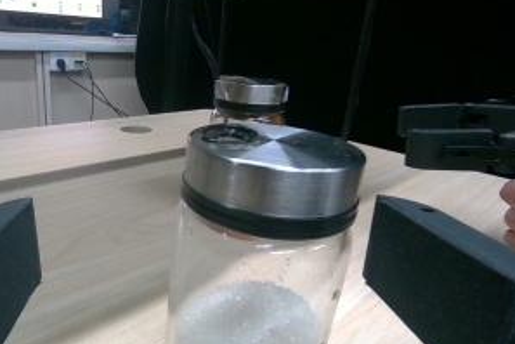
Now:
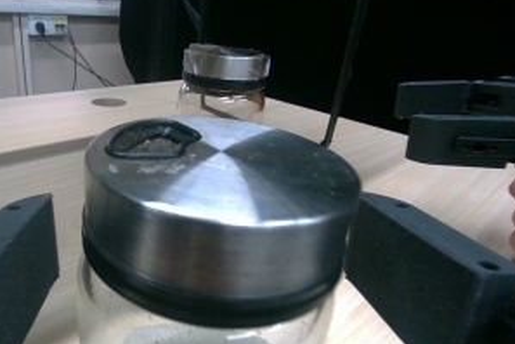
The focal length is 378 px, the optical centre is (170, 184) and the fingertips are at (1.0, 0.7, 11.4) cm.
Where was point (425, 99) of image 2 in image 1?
[423, 120]
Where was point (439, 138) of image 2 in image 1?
[430, 147]
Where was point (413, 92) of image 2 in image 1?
[412, 114]
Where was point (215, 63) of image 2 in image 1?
[243, 90]
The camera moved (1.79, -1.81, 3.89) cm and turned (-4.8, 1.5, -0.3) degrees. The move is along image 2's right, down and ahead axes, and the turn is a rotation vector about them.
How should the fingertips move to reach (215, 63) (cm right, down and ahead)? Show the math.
Match in image 1: (243, 90)
Lens distortion: small
With the camera's turn undone = (243, 90) rotated by (4.8, -1.5, 0.3) degrees = (235, 56)
Shift in x = 235 - 215 = 20 px
Pixels from centre = 235 - 170 = 65 px
Depth = (focal length × move right - pixels from centre × move ahead) / shift = (378 × 1.79 - 65 × 3.89) / 20 = (676.62 - 252.85) / 20 = 423.77 / 20 = 21.2 cm
Right of the camera = (x - centre x) × depth / focal length = (215 - 170) × 21.2 / 378 = 2.5 cm
Down from the camera = (y - centre y) × depth / focal length = (63 - 184) × 21.2 / 378 = -6.8 cm
From the fingertips = (right, down, depth) - fingertips = (2.5, -6.8, 21.2) - (1.0, 0.7, 11.4) = (1.5, -7.5, 9.8) cm
Would the fingertips close on that exact spot? no
